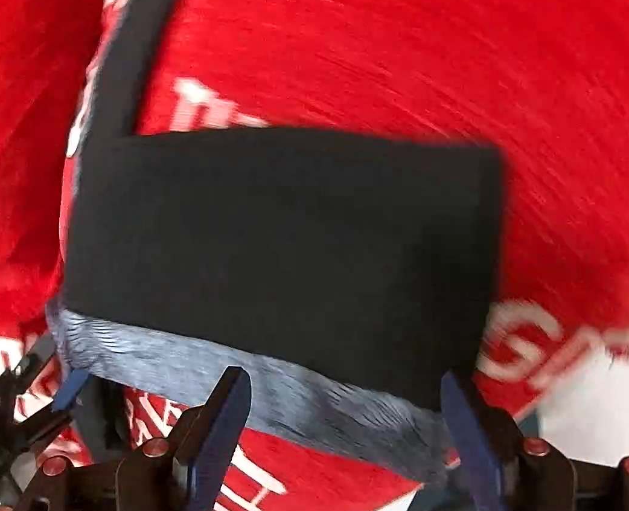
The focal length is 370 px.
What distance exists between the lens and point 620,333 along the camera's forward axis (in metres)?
0.114

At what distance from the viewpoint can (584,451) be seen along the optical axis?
0.519 meters

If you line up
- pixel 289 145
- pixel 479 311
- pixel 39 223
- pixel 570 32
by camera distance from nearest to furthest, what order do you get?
1. pixel 570 32
2. pixel 479 311
3. pixel 289 145
4. pixel 39 223

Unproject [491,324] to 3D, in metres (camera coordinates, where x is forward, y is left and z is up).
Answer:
(0.133, -0.070, -0.027)

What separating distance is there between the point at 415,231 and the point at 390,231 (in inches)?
0.40

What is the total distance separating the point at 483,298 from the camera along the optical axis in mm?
132

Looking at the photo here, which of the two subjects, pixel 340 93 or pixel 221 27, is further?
pixel 221 27

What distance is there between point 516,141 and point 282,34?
12.1cm

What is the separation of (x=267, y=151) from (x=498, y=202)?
103mm

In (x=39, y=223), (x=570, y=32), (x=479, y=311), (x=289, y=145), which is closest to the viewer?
(x=570, y=32)

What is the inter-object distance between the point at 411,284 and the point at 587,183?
7.9 cm

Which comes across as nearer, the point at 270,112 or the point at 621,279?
the point at 621,279

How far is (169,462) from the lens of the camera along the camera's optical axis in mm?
73

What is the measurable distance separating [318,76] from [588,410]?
2.390ft

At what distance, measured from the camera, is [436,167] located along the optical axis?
13.1 centimetres

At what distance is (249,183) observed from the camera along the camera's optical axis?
17.4cm

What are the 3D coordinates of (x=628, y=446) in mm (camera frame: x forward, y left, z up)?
(455, -606, -365)

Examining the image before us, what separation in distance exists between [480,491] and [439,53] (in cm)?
14.2

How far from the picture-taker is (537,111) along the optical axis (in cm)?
10.7

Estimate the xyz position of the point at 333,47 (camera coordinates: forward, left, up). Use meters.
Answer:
(0.144, -0.007, 0.091)

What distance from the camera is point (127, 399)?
28.9cm

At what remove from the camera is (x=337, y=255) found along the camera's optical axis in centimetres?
15.4
